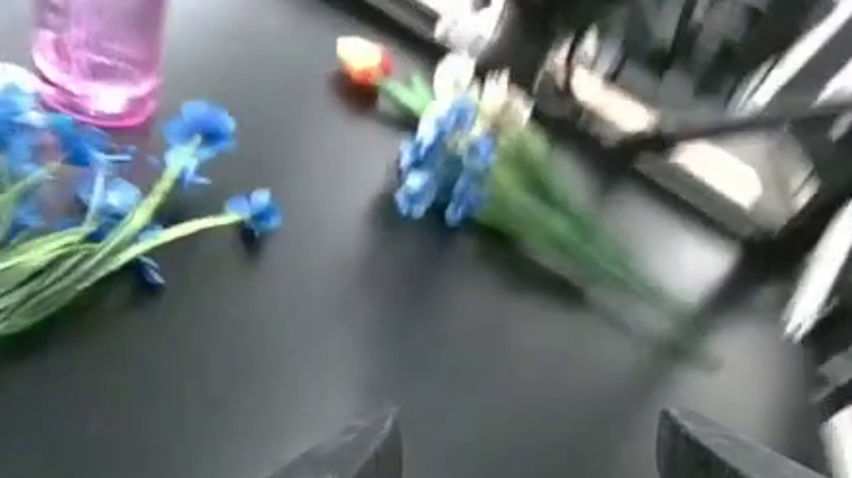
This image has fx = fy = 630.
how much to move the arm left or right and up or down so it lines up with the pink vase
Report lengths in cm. left: 20.6, up: 10.0
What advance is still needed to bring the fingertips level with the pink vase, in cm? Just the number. 25.7
